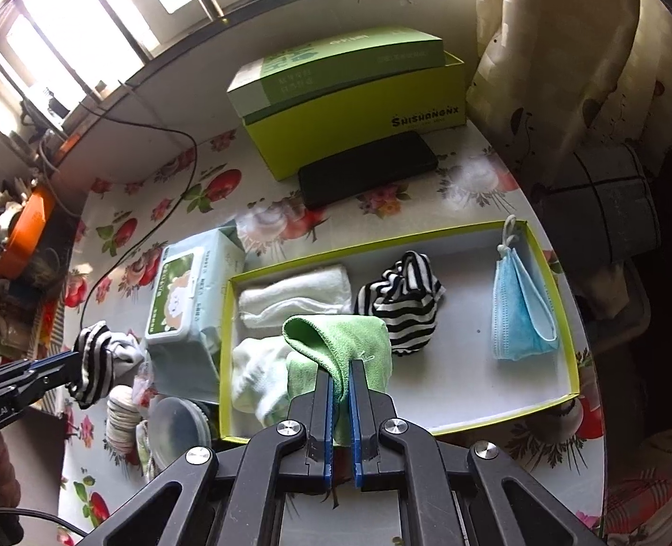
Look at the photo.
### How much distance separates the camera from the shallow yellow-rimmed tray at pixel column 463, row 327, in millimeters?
218 mm.

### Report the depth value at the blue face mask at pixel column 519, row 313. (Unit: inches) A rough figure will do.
7 in.

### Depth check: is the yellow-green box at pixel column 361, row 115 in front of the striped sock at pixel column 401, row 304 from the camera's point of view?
No.

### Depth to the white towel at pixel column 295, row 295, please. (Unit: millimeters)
250 mm.

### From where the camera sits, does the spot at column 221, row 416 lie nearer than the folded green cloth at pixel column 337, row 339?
No.

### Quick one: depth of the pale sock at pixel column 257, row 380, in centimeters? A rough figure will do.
21 cm.

